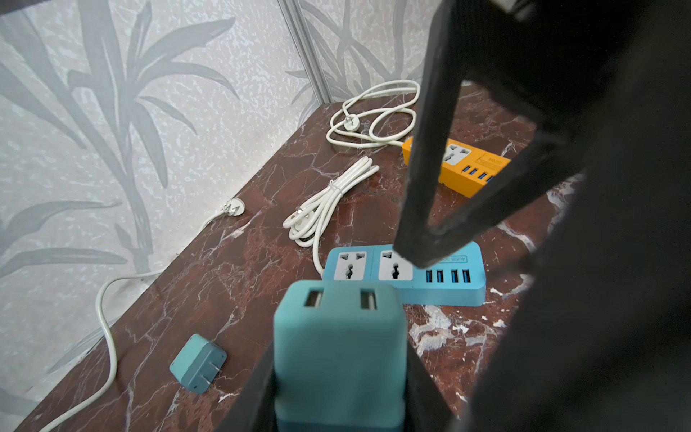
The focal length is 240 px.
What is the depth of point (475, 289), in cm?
20.8
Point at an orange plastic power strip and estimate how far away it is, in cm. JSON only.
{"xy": [471, 165], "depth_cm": 30.2}
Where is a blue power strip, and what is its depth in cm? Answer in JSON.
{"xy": [452, 284], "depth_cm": 21.6}
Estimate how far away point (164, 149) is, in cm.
45.2
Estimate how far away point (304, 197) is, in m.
0.437
